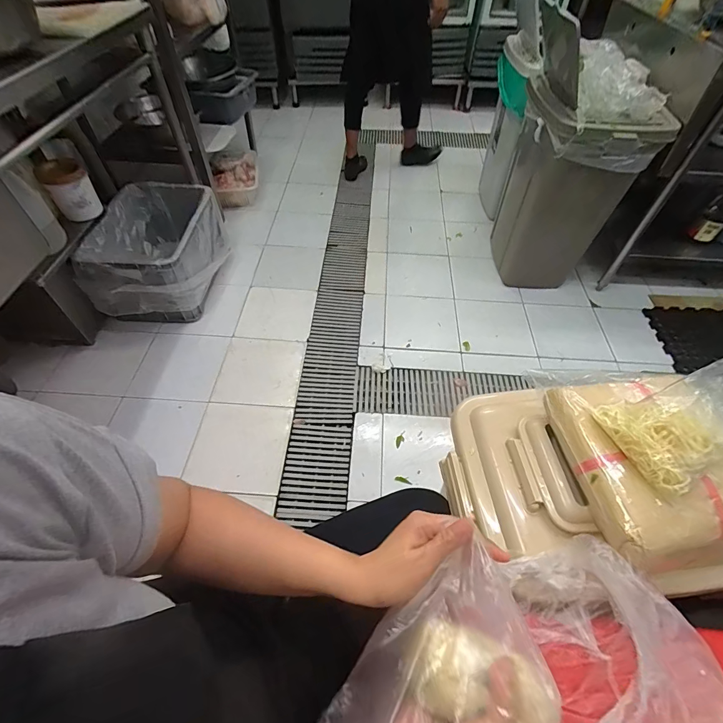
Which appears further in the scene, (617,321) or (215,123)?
(215,123)

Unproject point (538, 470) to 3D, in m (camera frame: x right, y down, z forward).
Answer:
(0.261, 0.161, 0.546)

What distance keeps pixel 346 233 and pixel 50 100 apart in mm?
1481

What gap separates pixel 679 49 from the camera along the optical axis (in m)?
1.17

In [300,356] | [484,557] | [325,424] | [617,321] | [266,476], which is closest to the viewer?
[484,557]

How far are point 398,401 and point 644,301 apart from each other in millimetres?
1273

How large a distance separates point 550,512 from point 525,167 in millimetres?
1550

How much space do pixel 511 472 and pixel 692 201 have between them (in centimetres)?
170.0

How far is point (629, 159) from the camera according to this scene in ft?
3.89

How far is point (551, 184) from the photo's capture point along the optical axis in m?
1.37

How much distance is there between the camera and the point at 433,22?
1.62 m

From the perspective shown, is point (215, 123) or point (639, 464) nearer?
point (639, 464)

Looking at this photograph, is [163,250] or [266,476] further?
[163,250]

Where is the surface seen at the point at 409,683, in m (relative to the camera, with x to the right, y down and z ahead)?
(0.036, 0.237, 0.273)

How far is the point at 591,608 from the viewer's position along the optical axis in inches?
18.45

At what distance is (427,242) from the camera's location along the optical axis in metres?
1.92

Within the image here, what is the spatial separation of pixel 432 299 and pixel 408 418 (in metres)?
0.63

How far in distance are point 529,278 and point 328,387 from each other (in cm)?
104.7

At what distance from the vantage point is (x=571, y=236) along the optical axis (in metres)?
1.52

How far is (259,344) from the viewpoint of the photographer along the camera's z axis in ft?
4.98

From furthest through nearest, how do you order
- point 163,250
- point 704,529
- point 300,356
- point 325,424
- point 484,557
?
point 163,250, point 300,356, point 325,424, point 704,529, point 484,557

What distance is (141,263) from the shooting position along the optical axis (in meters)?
1.32

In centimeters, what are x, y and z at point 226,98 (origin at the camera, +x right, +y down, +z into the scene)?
(-72.2, -141.1, 198.6)
